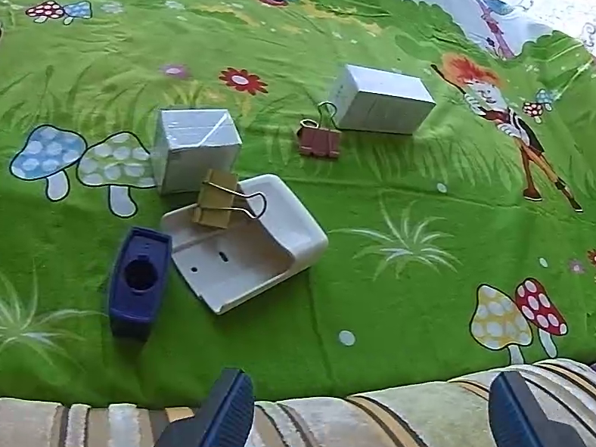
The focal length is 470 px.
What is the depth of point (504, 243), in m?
0.396
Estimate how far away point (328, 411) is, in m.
0.193
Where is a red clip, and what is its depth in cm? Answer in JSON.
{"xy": [319, 140], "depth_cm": 34.1}
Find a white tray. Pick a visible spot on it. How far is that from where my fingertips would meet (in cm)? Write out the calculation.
Where the fingertips would meet: pixel (367, 376), depth ≈ 13.1 cm
White tray: pixel (256, 252), depth ≈ 26.5 cm
Ahead = object depth − fingertip depth = 26.5 − 13.1 = 13.4 cm
Right of the fingertips ≈ -6.5 cm
Down from the fingertips ≈ -3.6 cm
Distance = √(ahead² + right² + down²) = √(13.4² + (-6.5)² + (-3.6)²) = 15.3 cm
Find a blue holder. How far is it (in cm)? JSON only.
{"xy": [141, 279], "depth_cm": 20.6}
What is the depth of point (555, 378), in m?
0.269
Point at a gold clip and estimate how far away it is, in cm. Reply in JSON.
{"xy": [218, 201], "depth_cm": 25.2}
